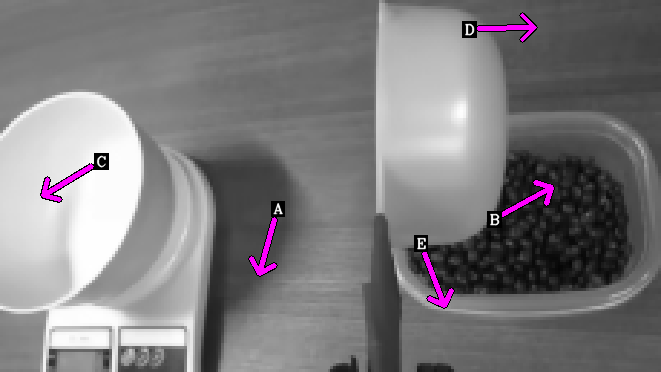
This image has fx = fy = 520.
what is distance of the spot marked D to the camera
Roughly 402mm from the viewpoint.
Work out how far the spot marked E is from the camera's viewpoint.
About 296mm from the camera.
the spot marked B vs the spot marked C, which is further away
Looks like the spot marked C.
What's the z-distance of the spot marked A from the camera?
Around 433mm.
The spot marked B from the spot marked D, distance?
That's roughly 153mm.
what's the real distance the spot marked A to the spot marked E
It comes to 185mm.
